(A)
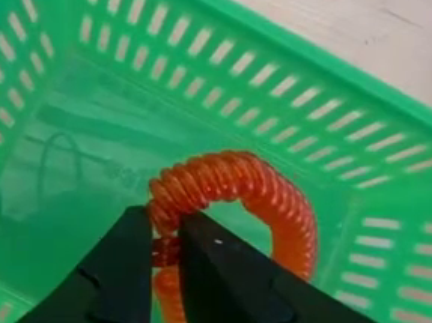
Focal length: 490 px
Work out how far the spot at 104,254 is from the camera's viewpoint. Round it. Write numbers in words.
eight centimetres
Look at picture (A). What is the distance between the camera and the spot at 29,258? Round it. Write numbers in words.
sixteen centimetres
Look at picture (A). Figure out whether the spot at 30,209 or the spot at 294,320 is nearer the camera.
the spot at 294,320
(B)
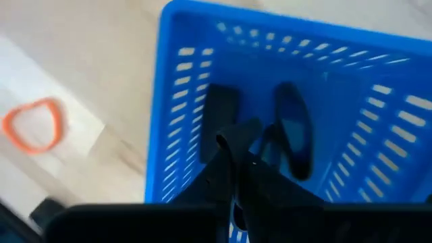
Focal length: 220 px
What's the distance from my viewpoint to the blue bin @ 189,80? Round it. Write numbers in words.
eleven centimetres
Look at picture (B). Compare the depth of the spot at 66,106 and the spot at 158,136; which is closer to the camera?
the spot at 158,136
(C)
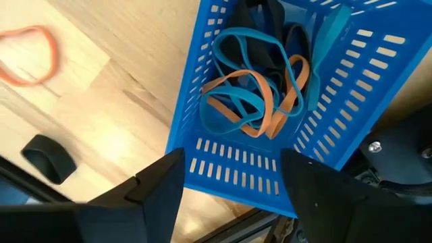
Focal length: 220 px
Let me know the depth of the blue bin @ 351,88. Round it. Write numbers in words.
fourteen centimetres
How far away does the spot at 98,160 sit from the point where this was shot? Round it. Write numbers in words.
twenty-three centimetres
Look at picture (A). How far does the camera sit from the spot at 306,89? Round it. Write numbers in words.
fifteen centimetres
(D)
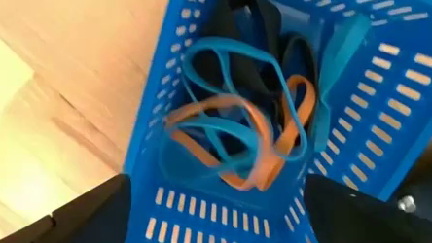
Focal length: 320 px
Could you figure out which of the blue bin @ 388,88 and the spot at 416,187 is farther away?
the spot at 416,187
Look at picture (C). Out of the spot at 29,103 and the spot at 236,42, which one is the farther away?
the spot at 29,103
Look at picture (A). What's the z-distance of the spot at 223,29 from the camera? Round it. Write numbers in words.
fourteen centimetres
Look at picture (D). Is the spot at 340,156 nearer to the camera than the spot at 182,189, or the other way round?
the spot at 340,156
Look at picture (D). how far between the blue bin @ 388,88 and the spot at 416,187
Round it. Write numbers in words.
seven centimetres
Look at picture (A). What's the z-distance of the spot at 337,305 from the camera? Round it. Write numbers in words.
seven centimetres
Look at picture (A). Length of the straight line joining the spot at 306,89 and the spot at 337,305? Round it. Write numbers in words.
nine centimetres
